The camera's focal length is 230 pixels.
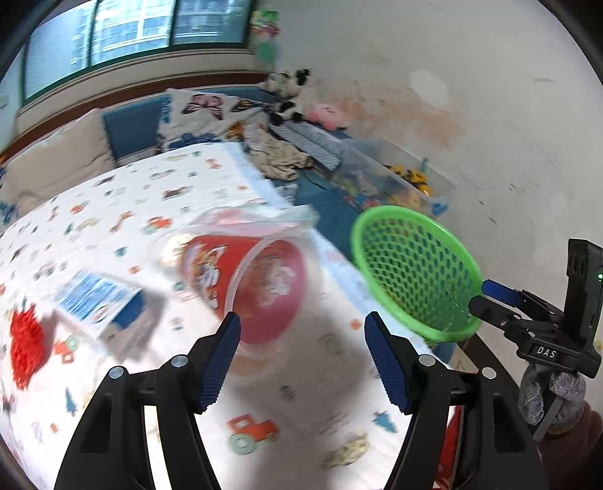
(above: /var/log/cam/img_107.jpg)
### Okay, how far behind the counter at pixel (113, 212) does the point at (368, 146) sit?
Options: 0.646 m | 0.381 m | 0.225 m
0.646 m

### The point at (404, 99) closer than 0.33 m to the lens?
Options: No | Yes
No

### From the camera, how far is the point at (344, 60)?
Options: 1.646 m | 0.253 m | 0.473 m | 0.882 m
0.882 m

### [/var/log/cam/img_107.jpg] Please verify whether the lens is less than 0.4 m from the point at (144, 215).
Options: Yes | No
Yes

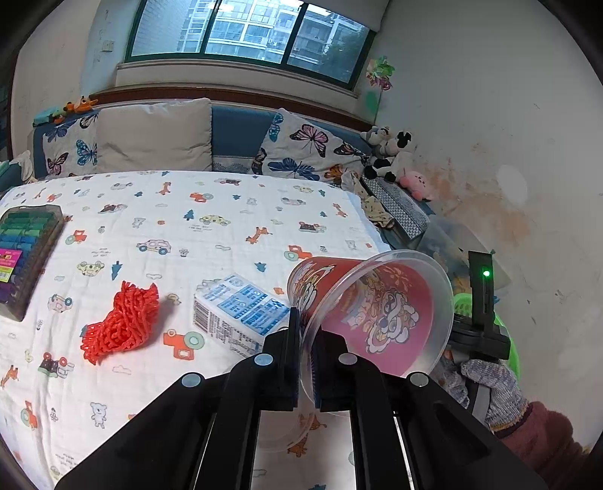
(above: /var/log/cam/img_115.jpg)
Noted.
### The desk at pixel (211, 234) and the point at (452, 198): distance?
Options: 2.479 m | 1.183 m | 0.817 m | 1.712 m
1.183 m

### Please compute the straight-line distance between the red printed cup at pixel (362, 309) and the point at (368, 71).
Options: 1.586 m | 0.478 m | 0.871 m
1.586 m

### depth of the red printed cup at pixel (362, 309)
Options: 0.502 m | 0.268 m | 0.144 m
0.144 m

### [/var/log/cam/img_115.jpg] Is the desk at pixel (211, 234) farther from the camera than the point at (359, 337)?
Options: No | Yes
Yes

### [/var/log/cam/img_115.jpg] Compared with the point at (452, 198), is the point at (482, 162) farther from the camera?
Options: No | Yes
No

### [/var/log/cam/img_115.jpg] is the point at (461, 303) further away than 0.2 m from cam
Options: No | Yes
Yes

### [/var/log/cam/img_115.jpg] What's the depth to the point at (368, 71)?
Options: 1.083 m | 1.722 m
1.083 m

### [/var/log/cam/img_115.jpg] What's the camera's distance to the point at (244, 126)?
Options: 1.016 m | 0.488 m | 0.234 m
1.016 m

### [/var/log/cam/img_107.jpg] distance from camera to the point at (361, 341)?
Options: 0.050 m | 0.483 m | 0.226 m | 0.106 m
0.226 m

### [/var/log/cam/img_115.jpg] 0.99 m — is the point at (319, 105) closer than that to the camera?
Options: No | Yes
No

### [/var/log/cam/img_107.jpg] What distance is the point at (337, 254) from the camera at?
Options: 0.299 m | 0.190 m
0.299 m

